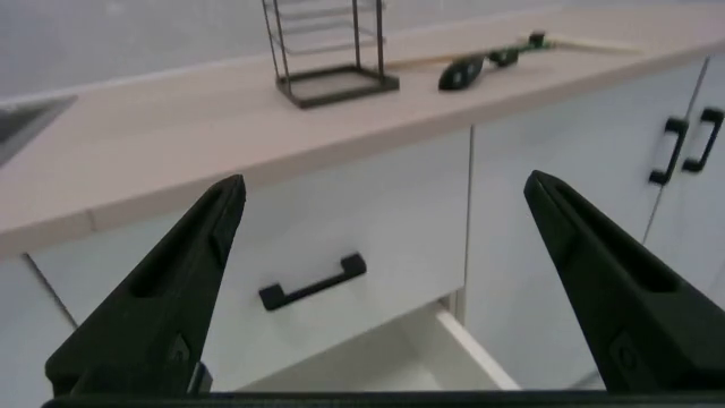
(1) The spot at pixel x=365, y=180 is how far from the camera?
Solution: Its depth is about 0.298 m.
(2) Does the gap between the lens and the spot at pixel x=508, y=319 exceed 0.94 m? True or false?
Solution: false
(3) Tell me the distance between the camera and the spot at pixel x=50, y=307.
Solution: It's 0.236 m away.
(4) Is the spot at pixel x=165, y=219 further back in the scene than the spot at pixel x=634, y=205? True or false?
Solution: false
